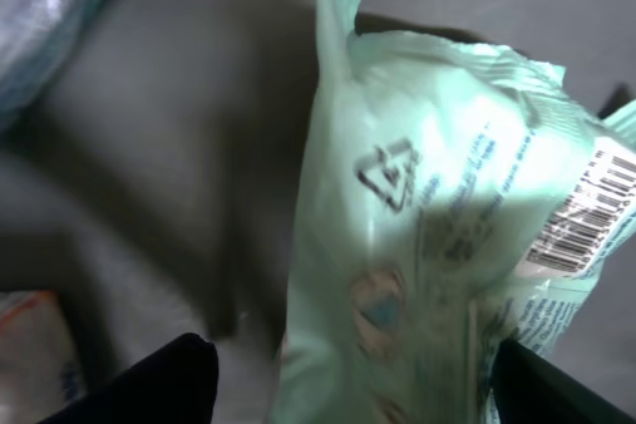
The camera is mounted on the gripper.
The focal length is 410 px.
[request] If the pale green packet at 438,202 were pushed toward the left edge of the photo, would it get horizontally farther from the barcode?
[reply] Yes
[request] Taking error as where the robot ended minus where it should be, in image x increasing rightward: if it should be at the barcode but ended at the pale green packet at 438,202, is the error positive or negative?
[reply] Negative
